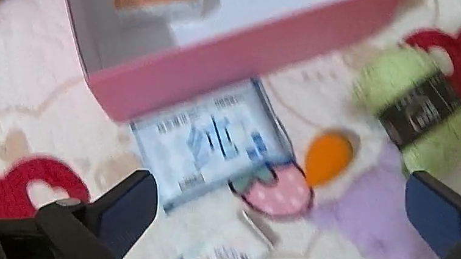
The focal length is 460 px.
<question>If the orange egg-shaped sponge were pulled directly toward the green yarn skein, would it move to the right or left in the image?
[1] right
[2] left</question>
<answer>[1] right</answer>
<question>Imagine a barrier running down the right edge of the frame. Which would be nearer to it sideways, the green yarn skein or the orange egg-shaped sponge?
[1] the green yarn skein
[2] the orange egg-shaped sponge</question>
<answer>[1] the green yarn skein</answer>
